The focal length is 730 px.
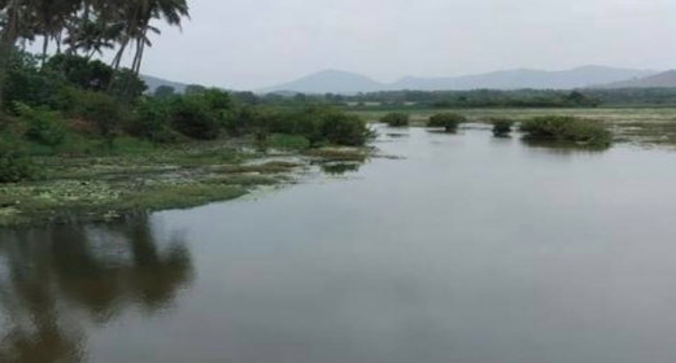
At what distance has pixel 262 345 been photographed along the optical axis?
26.4ft

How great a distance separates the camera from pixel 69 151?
29.1 m

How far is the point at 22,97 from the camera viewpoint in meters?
31.5

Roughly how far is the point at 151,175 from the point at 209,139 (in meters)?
16.9

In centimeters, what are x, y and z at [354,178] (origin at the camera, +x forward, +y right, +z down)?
(2399, 49, -9)

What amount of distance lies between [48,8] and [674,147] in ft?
101

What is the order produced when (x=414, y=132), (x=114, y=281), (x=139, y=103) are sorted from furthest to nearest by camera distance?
1. (x=414, y=132)
2. (x=139, y=103)
3. (x=114, y=281)

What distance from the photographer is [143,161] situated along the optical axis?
27.5 m

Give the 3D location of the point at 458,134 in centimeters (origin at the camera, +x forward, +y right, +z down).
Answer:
(5007, 777, -307)

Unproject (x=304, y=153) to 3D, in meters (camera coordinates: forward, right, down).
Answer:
(33.60, -1.59, -1.26)

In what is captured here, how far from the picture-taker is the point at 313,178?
2375 cm

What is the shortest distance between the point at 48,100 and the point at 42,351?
1072 inches

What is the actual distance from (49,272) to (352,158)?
68.8 feet

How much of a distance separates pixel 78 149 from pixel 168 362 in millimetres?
24051

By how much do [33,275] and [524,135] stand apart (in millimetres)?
40423

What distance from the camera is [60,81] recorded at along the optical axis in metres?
34.7

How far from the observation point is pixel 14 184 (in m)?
19.7

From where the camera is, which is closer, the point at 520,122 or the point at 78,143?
the point at 78,143

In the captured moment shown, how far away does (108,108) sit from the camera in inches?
1298

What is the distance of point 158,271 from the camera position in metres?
11.1

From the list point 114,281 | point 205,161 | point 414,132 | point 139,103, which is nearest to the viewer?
point 114,281

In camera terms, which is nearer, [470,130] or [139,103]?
[139,103]
